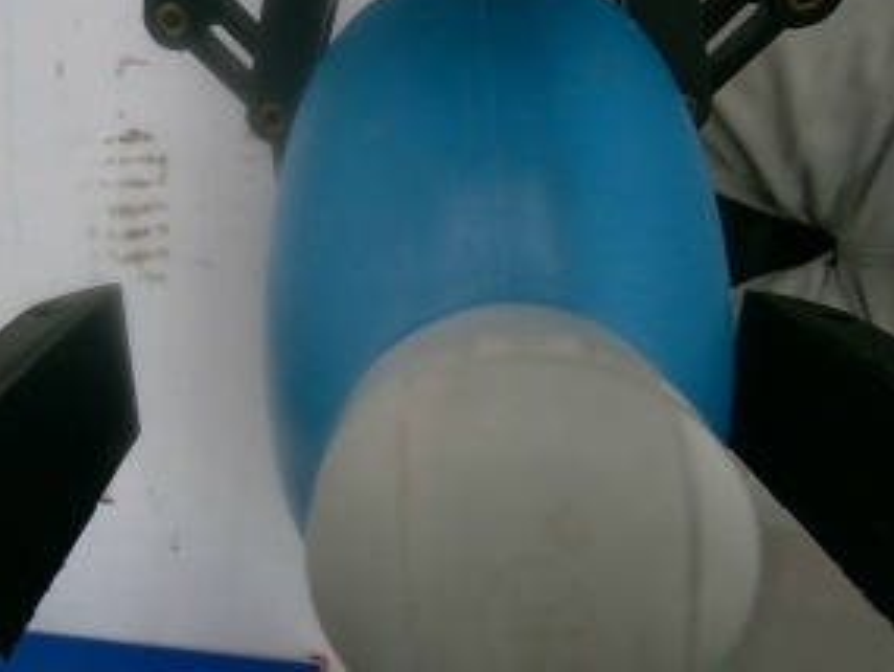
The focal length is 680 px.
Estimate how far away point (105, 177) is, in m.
0.324
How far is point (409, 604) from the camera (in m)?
0.043
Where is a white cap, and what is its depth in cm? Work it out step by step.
Location: (534, 532)
Edge pixels: (318, 488), (745, 488)
Span in pixels = 745 - 318 = 427 px
Actual span ≈ 2.7 cm
Distance = focal length × actual span / span in pixels = 680 × 2.7 / 427 = 4.3 cm
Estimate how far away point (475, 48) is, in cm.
7.5
